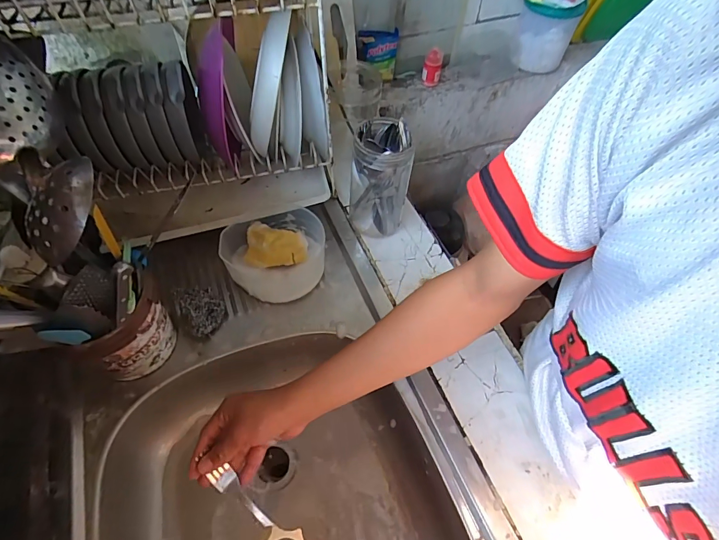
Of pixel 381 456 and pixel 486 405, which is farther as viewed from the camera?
pixel 381 456

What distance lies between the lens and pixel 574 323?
0.982ft

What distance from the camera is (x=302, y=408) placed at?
0.417m

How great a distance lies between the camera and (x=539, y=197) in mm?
285

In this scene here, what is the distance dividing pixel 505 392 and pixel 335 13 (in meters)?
0.806

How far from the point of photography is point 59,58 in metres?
0.736

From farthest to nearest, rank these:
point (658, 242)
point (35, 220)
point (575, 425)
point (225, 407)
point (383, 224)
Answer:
point (383, 224) → point (225, 407) → point (575, 425) → point (35, 220) → point (658, 242)

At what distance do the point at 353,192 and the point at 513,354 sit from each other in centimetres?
36.3

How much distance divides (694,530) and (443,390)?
29.4cm

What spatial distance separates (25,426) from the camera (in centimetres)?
45.9

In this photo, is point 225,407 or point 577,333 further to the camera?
point 225,407

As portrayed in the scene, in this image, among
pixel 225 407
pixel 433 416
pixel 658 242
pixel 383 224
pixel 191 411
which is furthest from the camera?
pixel 383 224

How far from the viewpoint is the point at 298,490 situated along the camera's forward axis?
54.1 cm

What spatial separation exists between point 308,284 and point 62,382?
1.125 feet

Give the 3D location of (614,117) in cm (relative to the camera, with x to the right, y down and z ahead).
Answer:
(14.3, -8.6, 22.1)

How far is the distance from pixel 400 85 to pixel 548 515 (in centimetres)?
90.8

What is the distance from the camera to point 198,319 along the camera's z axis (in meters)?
0.546

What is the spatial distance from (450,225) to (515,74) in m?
0.447

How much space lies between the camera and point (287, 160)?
667 millimetres

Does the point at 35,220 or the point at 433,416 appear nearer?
the point at 35,220

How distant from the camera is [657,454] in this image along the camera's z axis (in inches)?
9.84

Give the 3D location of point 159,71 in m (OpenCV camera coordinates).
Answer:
(-0.262, -0.260, 0.516)

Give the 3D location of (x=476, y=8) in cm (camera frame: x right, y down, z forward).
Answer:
(28.4, -63.4, 95.6)
